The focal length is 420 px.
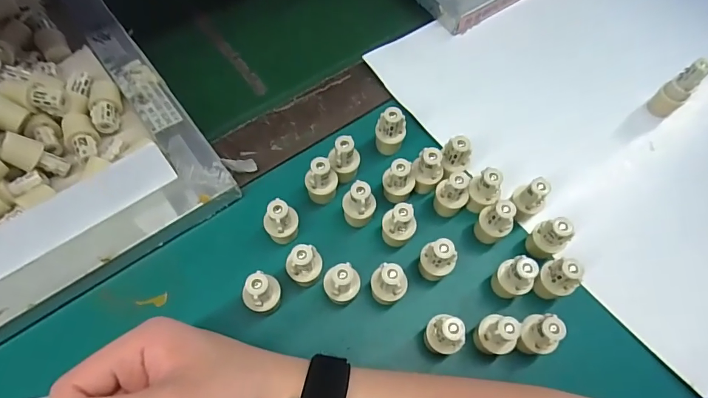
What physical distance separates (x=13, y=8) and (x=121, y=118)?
147 millimetres

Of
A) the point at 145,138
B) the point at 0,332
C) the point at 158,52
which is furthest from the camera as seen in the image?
the point at 158,52

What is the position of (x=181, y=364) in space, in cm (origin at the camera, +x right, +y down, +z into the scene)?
(-8.1, 7.8, 19.9)

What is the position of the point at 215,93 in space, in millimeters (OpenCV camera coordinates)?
(-122, -93, 375)

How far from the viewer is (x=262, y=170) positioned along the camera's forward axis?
336 millimetres

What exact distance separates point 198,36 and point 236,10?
6.0 centimetres

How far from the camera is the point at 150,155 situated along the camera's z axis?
29.5cm

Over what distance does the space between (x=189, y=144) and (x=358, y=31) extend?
0.704 feet

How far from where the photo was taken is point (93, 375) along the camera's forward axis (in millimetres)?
201

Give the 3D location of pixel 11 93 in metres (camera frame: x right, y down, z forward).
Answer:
(-0.251, -0.078, 0.312)

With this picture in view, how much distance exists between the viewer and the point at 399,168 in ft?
0.982

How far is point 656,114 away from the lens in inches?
14.71

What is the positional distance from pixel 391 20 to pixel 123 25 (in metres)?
0.250

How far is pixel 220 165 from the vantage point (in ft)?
1.039

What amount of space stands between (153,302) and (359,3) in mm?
347

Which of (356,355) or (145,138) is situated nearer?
(356,355)

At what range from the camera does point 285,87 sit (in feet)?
1.311

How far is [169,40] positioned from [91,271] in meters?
0.231

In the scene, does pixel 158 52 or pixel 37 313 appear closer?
pixel 37 313

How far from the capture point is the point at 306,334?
0.286 metres

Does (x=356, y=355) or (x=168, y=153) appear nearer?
(x=356, y=355)

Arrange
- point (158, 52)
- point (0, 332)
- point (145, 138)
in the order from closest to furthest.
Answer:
point (0, 332), point (145, 138), point (158, 52)

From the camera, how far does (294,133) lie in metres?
0.355
